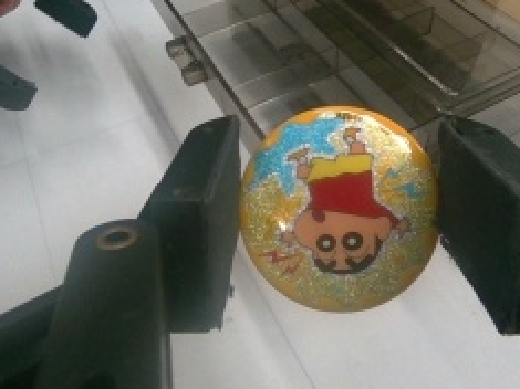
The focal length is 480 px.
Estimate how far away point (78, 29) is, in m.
0.35
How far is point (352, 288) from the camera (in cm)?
8.3
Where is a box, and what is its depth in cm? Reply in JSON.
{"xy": [335, 1], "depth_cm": 24.2}
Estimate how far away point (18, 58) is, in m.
0.39
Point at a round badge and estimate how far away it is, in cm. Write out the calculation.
Position in the image: (339, 233)
Edge pixels: (338, 107), (338, 310)
Apparent size = 310 - 107 = 203 px
Actual size ≈ 3.6 cm
Distance from the camera = focal length × actual size / apparent size = 480 × 3.6 / 203 = 8.5 cm
